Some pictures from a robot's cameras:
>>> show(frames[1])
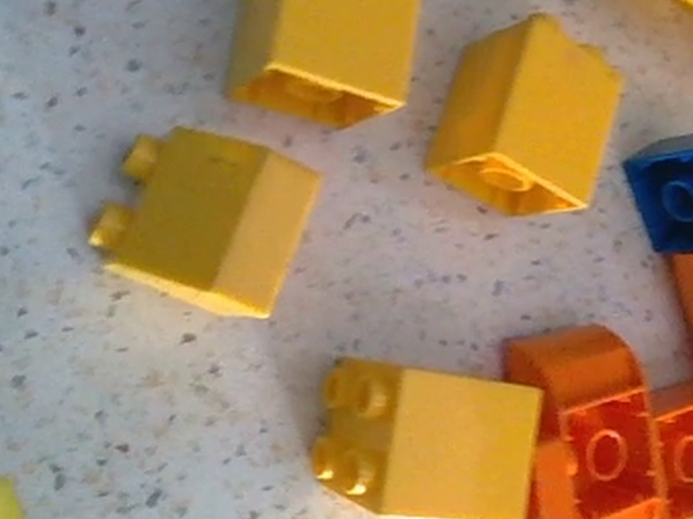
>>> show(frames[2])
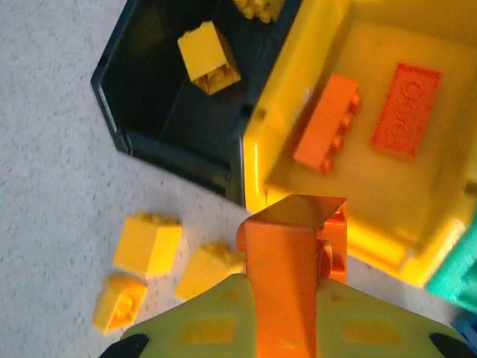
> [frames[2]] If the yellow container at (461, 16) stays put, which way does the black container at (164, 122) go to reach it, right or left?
right
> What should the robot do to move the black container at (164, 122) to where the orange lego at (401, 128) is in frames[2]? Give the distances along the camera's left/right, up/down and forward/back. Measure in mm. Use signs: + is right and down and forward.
[183, 13, -61]
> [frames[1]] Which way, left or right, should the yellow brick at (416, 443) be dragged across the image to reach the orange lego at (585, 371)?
right
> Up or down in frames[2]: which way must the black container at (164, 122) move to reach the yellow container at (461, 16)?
up
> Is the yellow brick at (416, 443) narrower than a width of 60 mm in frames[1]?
yes
